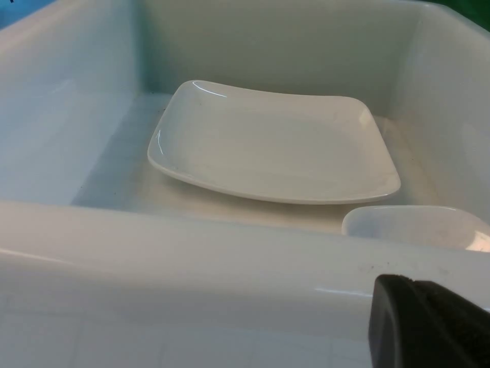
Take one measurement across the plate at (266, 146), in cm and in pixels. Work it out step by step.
Real size: about 23.0 cm
Edges: (154, 132), (391, 158)
Size in the image = sqrt((391 - 154)^2 + (158 - 132)^2) = 238 px
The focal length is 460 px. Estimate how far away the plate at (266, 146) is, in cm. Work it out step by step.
Depth = focal length * real size / size in the image = 460 * 23.0 / 238 = 44.5 cm
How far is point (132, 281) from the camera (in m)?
0.119
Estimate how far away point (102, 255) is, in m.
0.122
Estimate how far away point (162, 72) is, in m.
0.560
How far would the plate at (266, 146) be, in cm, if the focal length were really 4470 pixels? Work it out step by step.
Depth = focal length * real size / size in the image = 4470 * 23.0 / 238 = 432.0 cm
